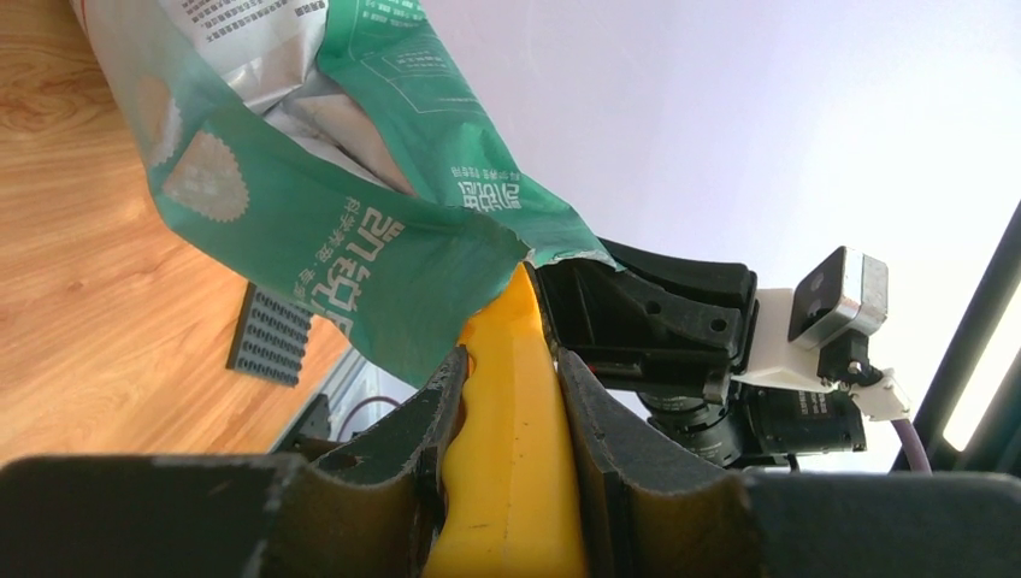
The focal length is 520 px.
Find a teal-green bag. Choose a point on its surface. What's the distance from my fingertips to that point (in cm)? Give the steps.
Where the fingertips would meet: at (515, 355), depth ≈ 14.9 cm
Teal-green bag: at (271, 181), depth ≈ 22.0 cm
Ahead = object depth - fingertip depth = 22.0 - 14.9 = 7.1 cm
Right of the fingertips ≈ -10.4 cm
Down from the fingertips ≈ -6.5 cm
Straight-line distance = sqrt(ahead^2 + right^2 + down^2) = sqrt(7.1^2 + (-10.4)^2 + (-6.5)^2) = 14.2 cm
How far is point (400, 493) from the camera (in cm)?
6.5
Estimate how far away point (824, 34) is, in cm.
65.5
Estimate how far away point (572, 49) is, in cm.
69.2
